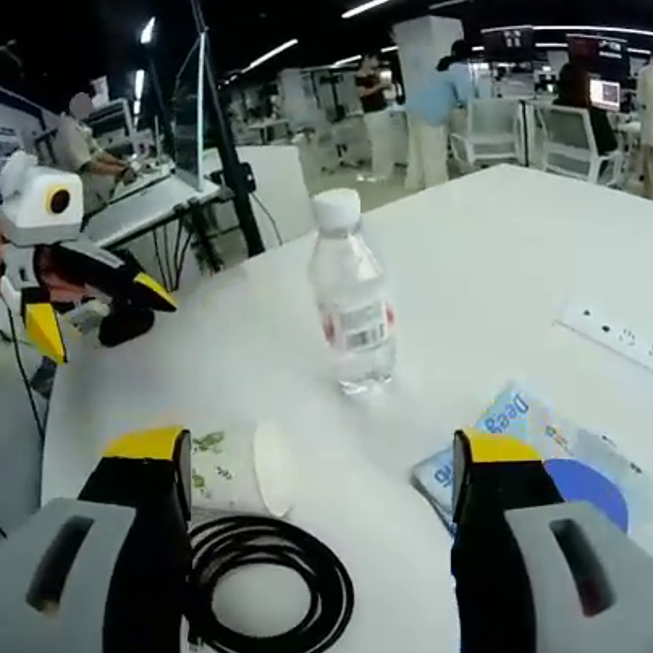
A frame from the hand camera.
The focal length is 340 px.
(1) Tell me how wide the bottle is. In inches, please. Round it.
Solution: 2 in.
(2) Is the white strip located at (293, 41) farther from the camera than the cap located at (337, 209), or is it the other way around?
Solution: The white strip.
